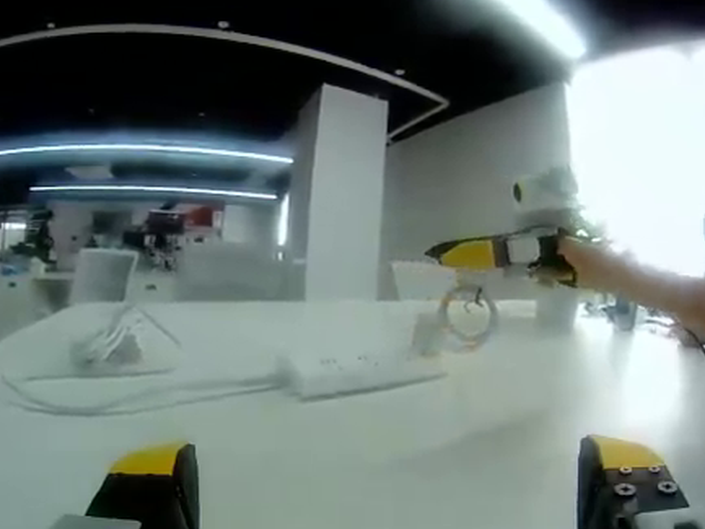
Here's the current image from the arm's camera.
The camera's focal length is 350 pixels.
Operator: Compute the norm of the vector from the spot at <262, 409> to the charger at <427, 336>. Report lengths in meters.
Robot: 0.235m.
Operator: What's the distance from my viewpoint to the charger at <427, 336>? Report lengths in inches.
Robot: 17.0in.
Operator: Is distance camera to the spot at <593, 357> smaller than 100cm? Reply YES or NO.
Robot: YES.
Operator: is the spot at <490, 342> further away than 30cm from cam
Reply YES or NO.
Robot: YES.
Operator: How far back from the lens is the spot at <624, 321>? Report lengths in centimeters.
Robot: 75.5cm.
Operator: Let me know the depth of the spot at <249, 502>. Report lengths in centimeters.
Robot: 15.7cm.
